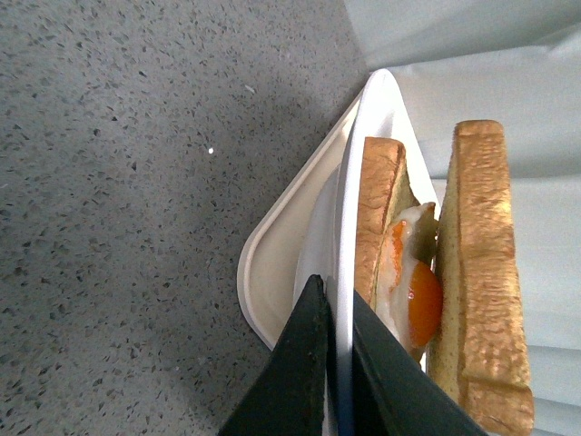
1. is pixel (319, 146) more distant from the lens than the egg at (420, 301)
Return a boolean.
True
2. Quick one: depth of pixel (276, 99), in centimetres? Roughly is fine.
22
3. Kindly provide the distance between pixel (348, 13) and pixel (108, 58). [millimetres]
239
